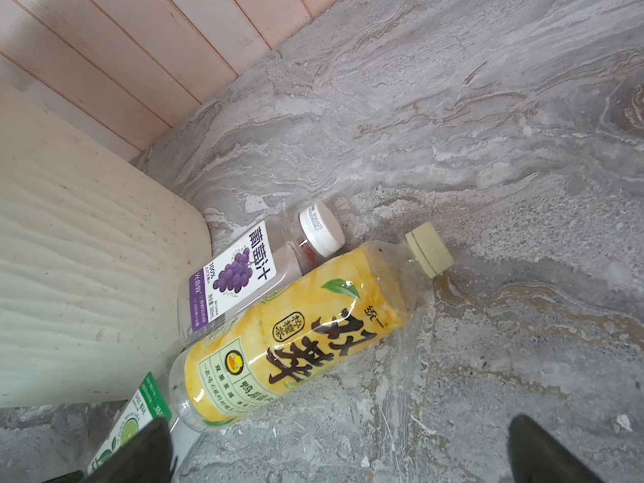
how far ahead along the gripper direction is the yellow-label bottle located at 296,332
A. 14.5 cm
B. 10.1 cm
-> B
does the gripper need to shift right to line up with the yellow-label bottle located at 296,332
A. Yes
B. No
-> B
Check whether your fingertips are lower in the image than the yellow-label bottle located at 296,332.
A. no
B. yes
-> B
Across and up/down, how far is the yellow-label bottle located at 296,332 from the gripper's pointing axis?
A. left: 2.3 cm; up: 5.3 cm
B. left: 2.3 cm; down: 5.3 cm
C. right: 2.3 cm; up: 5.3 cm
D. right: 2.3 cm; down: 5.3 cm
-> B
